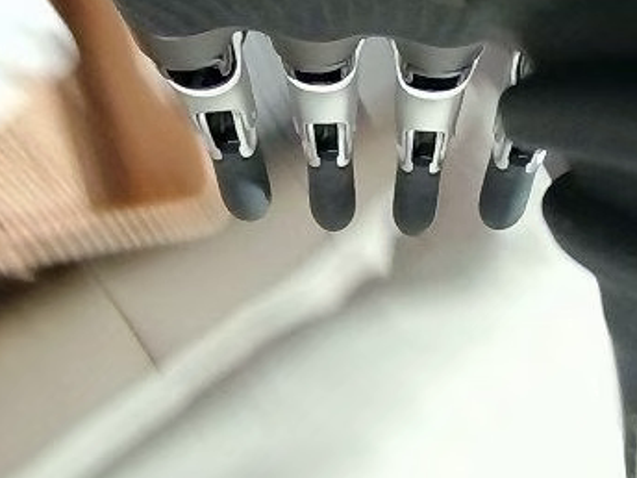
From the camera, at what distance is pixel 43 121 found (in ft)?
1.60

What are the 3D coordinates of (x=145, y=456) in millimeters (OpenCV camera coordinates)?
(-107, 133, 346)

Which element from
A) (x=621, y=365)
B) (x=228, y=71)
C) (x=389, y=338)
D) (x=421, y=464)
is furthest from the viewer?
(x=389, y=338)

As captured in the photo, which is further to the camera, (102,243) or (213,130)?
(102,243)

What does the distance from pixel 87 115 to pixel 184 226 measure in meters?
0.13

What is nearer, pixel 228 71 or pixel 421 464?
pixel 228 71

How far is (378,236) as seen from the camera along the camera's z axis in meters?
0.60

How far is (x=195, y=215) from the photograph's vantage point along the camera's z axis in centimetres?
45.7

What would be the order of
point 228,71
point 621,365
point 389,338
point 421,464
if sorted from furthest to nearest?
1. point 389,338
2. point 421,464
3. point 228,71
4. point 621,365

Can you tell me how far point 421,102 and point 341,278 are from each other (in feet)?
1.29

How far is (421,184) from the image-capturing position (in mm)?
152

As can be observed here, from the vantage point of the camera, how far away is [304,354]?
1.405ft

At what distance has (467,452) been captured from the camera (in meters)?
0.39

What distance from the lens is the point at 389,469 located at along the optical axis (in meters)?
0.35

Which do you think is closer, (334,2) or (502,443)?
(334,2)

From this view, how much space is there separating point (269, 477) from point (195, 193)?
0.23 meters

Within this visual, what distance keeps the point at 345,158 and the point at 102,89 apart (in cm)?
37.3

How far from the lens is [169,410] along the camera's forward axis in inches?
15.44

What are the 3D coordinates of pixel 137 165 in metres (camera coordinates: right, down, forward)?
(-0.141, -0.055, 0.482)

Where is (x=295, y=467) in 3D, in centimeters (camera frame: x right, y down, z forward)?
(-1.5, 13.8, 33.3)

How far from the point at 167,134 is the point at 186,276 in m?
0.11

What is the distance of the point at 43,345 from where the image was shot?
1.227 feet

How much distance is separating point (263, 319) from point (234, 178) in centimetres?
31.3
